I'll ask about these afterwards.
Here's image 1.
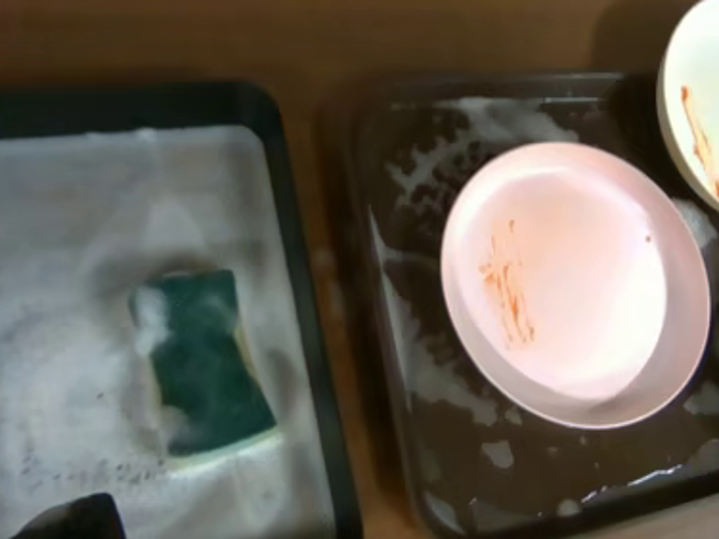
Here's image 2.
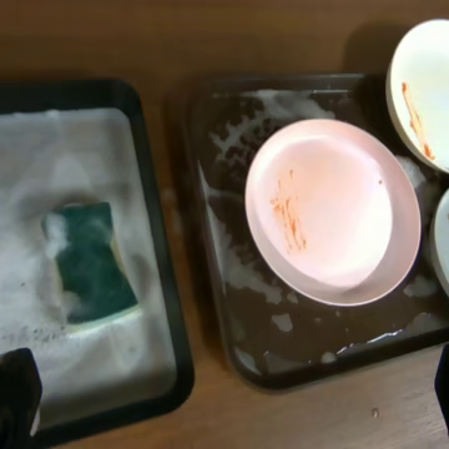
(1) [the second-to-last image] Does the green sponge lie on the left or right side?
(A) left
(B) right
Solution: A
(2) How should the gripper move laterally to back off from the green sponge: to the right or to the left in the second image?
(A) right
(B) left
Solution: A
